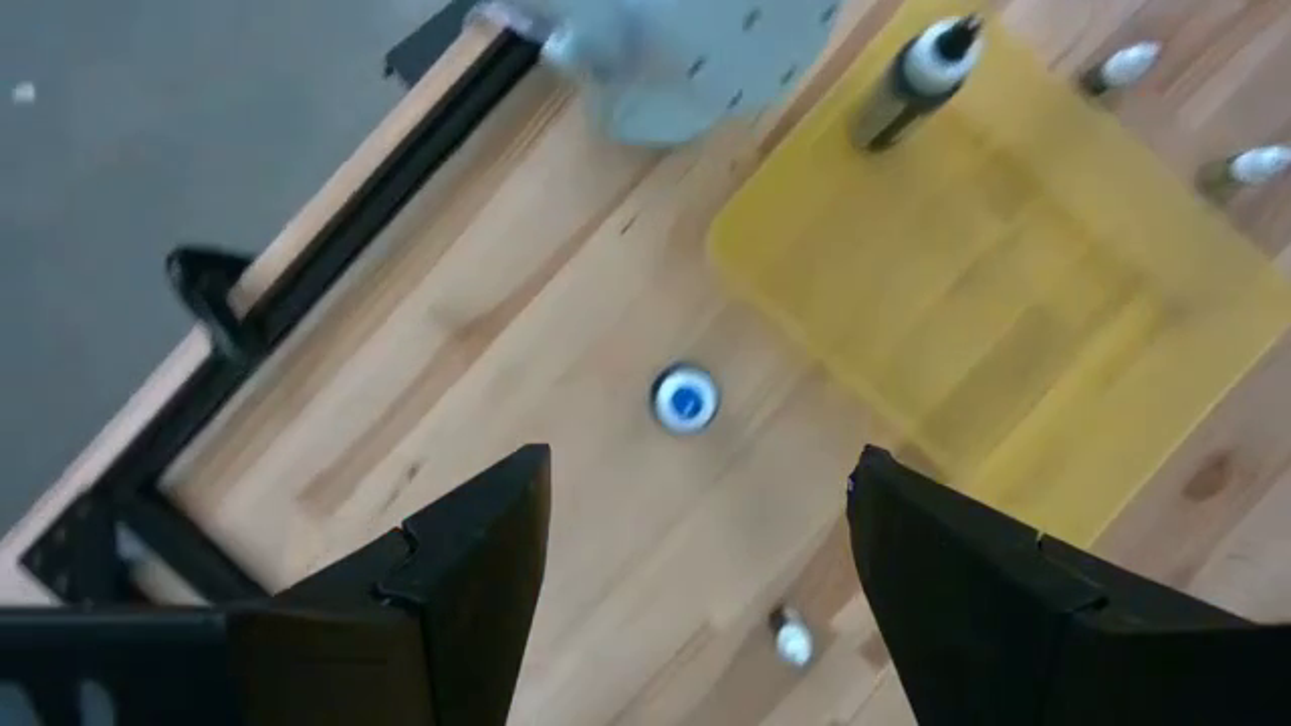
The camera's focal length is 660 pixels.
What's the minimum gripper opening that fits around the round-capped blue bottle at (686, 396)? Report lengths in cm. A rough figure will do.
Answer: about 4 centimetres
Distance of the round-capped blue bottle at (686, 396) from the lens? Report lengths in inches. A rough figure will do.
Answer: about 15 inches
